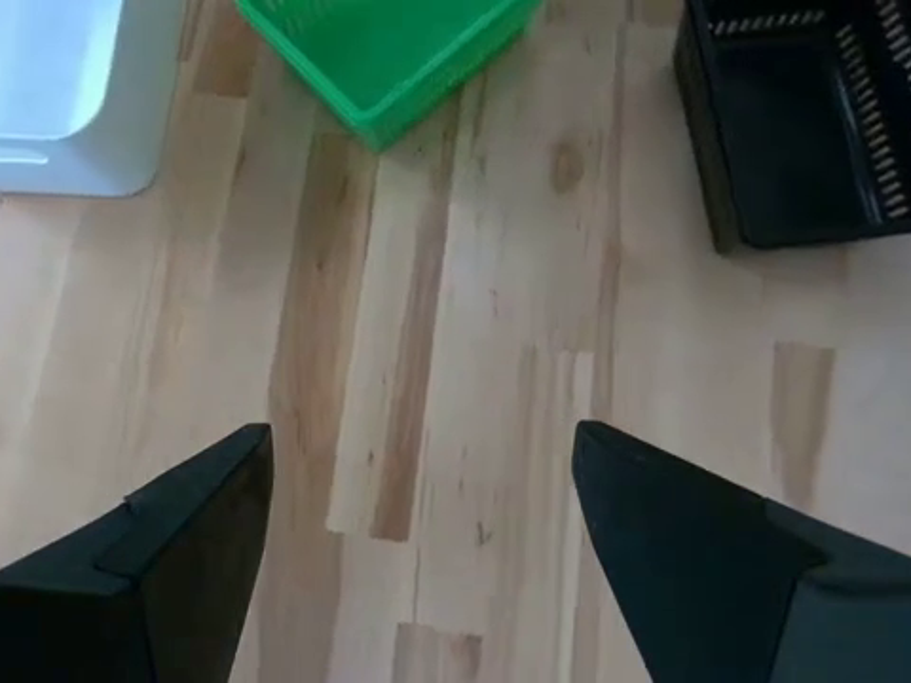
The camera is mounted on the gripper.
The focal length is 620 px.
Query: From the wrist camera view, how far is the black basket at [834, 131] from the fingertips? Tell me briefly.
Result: Something like 37.7 cm.
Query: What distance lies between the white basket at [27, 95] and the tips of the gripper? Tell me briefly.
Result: About 41.4 cm straight-line.
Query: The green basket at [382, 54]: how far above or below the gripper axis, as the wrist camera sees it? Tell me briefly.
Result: 9.7 cm up in the tool frame.
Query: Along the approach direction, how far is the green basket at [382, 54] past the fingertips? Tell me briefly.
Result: 32.3 cm from the fingertips.
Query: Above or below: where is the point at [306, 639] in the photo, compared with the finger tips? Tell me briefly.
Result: The point at [306, 639] appears below the finger tips in the photo.
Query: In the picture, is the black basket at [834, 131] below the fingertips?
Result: No.
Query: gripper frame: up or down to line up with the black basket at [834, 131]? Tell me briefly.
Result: Go up.
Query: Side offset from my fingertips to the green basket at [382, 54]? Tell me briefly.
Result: Looks like 0.8 cm left.
